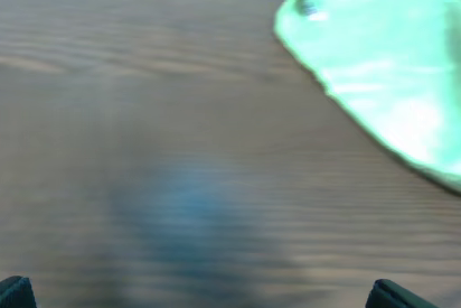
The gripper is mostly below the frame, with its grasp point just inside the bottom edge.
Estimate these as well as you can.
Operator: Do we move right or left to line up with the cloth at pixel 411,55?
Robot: right
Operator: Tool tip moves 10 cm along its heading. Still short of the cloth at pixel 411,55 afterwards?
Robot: yes
